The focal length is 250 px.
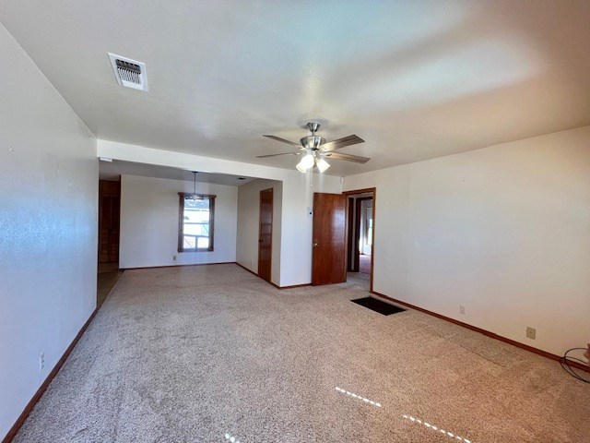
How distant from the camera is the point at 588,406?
198 cm

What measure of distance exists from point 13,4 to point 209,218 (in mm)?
6202

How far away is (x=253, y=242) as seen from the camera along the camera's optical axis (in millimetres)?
6508

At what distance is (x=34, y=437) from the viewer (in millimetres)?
1548

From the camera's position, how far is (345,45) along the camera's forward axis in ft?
4.82

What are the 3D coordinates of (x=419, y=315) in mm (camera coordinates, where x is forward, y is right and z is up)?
(3848, 1926, -1443)

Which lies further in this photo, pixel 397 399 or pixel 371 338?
pixel 371 338

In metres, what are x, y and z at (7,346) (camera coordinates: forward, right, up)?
(1.48, -1.71, -0.74)

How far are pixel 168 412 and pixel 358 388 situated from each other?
4.84ft

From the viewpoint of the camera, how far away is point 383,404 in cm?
193

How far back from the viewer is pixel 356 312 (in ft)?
12.7

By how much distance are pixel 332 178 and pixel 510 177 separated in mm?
3141

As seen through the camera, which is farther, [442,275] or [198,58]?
[442,275]

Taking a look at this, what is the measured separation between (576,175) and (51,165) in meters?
4.91

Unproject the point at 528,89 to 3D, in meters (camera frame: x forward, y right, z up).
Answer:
(1.87, 1.75, 0.98)

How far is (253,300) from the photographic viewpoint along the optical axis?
431cm

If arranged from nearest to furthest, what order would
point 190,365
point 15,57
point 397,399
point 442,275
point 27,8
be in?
point 27,8 < point 15,57 < point 397,399 < point 190,365 < point 442,275

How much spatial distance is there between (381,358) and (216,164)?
368cm

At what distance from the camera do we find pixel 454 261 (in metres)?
3.58

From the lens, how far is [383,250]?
15.5ft

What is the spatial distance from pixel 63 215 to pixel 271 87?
2202 mm

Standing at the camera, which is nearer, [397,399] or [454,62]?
[454,62]

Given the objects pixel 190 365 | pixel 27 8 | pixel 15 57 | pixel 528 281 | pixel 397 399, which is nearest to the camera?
pixel 27 8
